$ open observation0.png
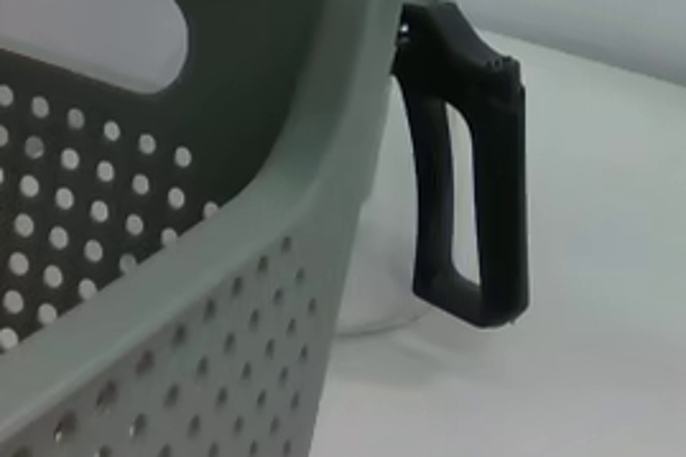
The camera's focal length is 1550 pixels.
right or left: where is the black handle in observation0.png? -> Right
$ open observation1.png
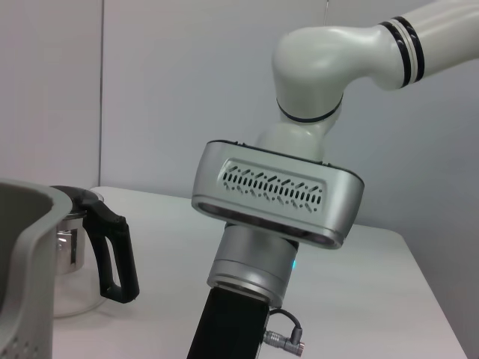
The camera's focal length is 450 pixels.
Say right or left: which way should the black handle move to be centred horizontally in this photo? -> Right
